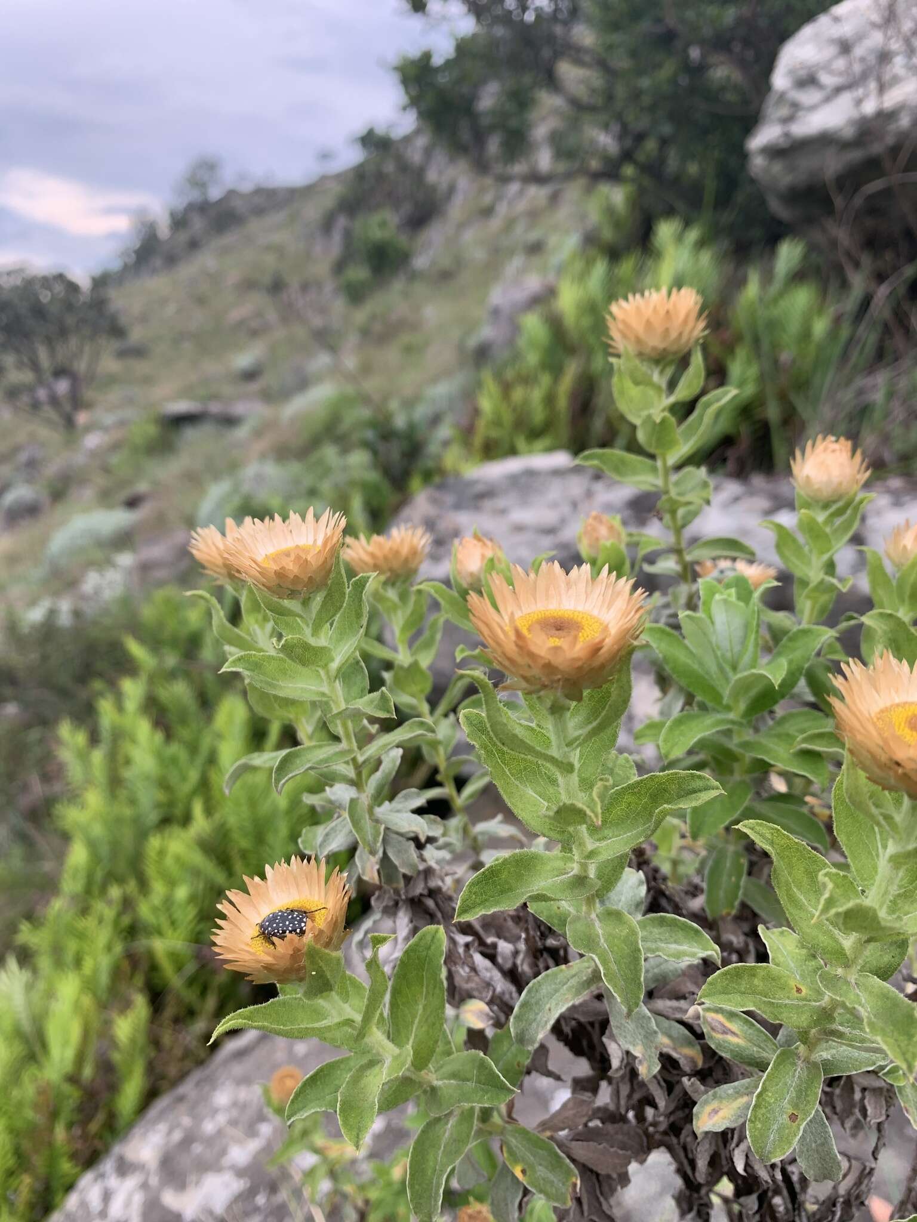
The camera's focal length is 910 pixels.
Find the distance between the flower head center seen at 560,626 and the camera. Give it in inches. Number only.
Answer: 8
distance from camera to the flower bud seen at 657,323? Give it in inches. Number only.
Answer: 12
